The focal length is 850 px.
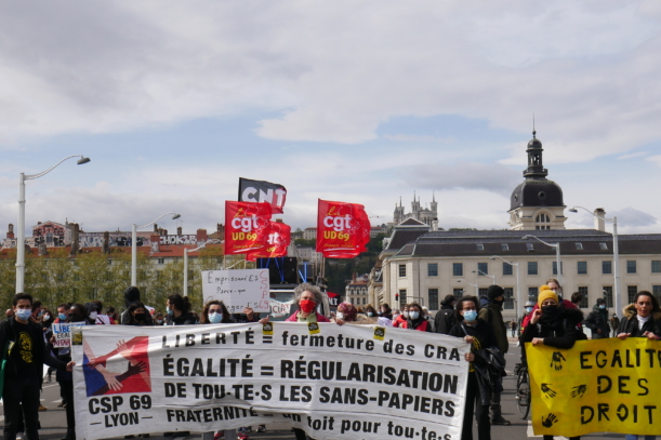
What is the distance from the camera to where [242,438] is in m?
11.3

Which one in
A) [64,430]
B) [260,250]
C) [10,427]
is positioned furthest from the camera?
[260,250]

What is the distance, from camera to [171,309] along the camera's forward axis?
36.4 feet

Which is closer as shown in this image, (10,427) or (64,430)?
(10,427)

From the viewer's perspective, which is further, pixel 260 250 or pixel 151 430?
pixel 260 250

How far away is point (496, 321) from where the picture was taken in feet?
39.9

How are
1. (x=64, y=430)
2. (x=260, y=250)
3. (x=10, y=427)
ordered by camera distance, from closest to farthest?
(x=10, y=427) → (x=64, y=430) → (x=260, y=250)

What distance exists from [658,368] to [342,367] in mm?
3354

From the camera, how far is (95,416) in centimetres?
900

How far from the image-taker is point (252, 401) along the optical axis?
9.03 m

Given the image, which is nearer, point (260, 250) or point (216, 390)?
point (216, 390)

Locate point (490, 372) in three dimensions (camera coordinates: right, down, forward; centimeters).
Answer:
(173, 165, 919)

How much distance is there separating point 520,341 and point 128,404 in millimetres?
4436

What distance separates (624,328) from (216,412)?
4.55 metres

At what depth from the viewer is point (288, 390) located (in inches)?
355

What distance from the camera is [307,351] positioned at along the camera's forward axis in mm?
9075

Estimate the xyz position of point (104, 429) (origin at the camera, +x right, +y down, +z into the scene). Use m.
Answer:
(-2.38, 2.21, 8.99)

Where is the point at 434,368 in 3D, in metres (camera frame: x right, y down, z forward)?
(1.10, 1.57, 8.99)

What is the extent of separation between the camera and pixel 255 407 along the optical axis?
29.6 feet

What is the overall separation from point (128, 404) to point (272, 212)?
63.9ft

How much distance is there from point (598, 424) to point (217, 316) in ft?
16.2

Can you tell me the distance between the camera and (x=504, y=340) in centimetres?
1283

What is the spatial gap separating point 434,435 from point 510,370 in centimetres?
1754
